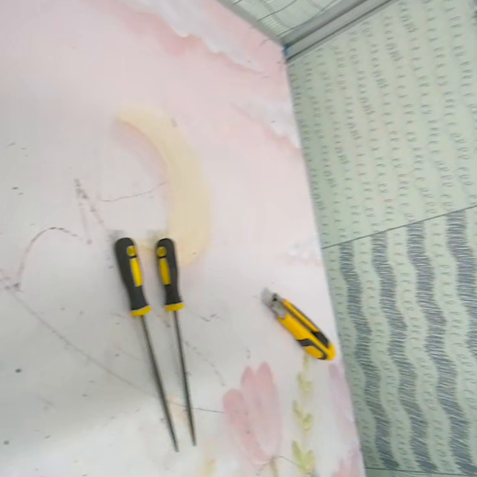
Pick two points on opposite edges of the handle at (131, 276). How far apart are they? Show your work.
True span ≈ 6.2 cm
Edges: (122, 237), (141, 315)
Span in pixels = √((141 − 122)² + (315 − 237)²) = 80 px
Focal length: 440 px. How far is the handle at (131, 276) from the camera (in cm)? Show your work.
Distance = focal length × true span ÷ span in pixels = 440 × 6.2 ÷ 80 = 34.1 cm
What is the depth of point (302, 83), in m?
0.801
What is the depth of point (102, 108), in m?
0.396
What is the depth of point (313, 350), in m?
0.589
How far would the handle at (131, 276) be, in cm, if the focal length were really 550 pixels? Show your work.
Distance = focal length × true span ÷ span in pixels = 550 × 6.2 ÷ 80 = 42.6 cm
